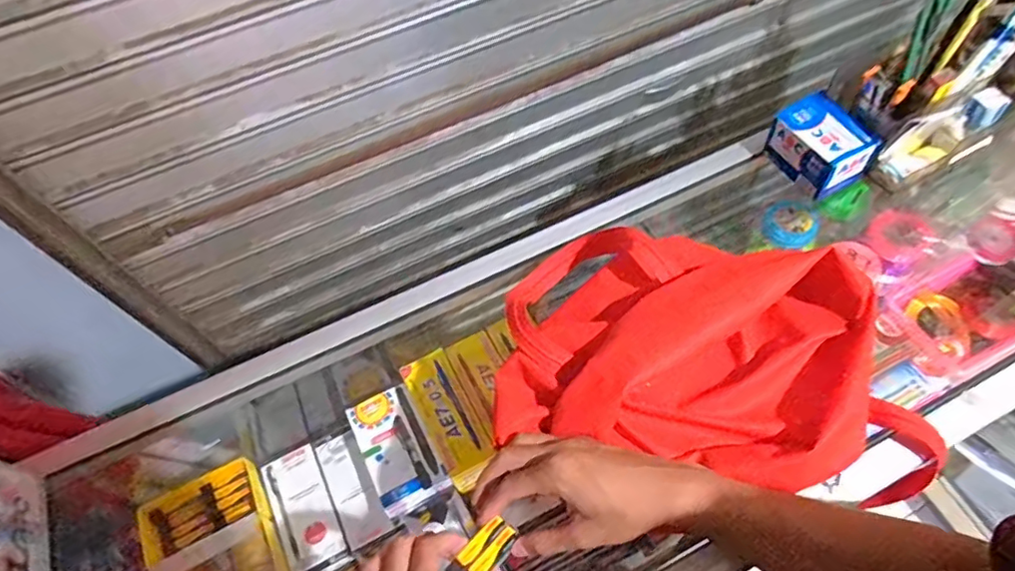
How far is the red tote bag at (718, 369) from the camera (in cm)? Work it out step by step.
Edge pixels: (496, 374), (946, 449)
True size ~ 37.8 cm
Size in pixels = sqrt((946 - 496)**2 + (449 - 374)**2) = 456 px
Focal length ~ 560 px
Distance = focal length * true size / size in pixels = 560 * 37.8 / 456 = 46.4 cm
